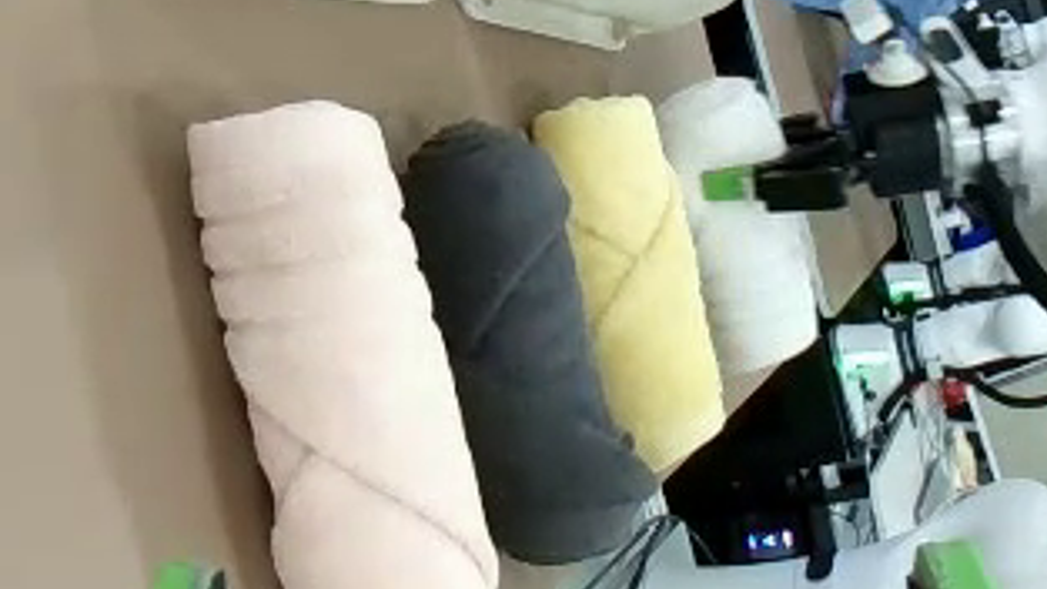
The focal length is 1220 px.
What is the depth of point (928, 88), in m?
0.823
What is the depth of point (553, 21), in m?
0.791
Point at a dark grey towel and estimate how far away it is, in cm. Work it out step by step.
Pixel: (566, 486)
Edges: (470, 126), (584, 552)
Apparent size = √((584 − 470)² + (552 − 126)²) = 441 px
Physical size ≈ 20.3 cm
Depth = focal length × physical size ÷ apparent size = 1220 × 20.3 ÷ 441 = 56.2 cm
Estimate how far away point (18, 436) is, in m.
0.335
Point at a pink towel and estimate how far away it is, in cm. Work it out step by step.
Pixel: (336, 346)
Edges: (255, 428), (450, 379)
Apparent size = √((450 − 255)² + (428 − 379)²) = 201 px
Physical size ≈ 7.2 cm
Depth = focal length × physical size ÷ apparent size = 1220 × 7.2 ÷ 201 = 43.7 cm
